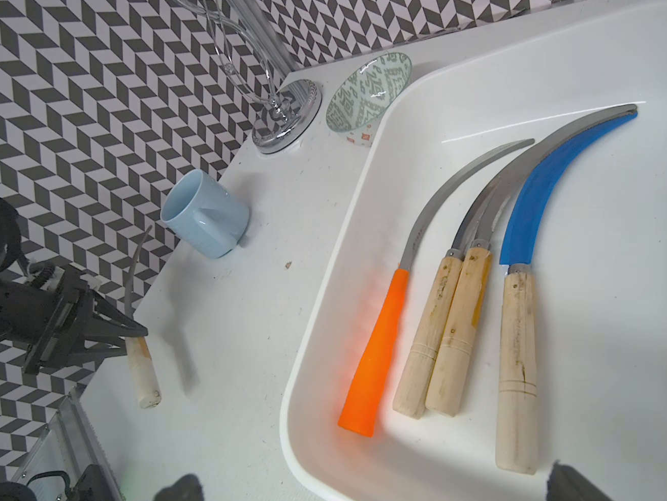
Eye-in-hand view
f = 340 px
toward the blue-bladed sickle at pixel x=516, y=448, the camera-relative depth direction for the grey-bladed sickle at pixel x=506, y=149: closer
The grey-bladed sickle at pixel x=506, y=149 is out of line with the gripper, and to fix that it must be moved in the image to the left.
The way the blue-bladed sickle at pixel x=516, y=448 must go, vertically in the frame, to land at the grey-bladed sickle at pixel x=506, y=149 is up.
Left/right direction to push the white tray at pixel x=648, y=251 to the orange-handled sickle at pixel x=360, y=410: left.
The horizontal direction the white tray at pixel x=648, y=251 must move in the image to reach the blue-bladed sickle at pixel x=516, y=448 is left.
